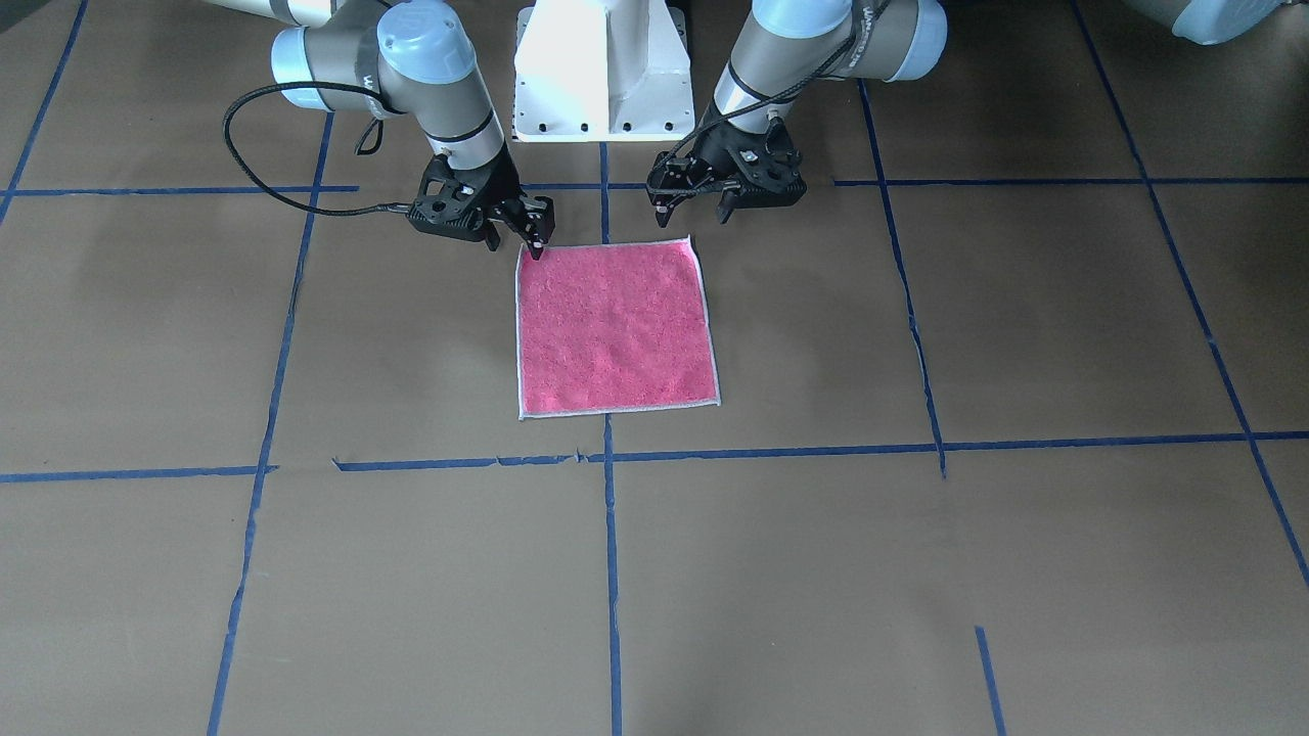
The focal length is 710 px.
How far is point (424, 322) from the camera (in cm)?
89.8
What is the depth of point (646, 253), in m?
0.947
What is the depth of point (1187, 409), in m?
0.890
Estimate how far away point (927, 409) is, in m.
0.882
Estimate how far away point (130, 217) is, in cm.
94.6
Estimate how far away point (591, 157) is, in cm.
101.2
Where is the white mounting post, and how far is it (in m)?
(584, 70), 1.004 m
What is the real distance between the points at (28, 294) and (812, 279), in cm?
100.1
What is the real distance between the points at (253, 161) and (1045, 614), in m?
1.166
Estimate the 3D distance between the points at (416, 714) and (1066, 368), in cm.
87.5
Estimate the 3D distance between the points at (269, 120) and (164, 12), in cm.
28.7
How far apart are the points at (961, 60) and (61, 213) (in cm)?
131.8
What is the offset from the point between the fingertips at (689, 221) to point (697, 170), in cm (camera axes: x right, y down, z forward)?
0.4, -3.4, -9.8
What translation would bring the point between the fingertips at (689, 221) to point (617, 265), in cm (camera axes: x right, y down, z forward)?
-9.3, 4.2, 7.5
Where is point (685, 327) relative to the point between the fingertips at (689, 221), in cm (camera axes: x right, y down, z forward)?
-0.3, 12.6, 5.2
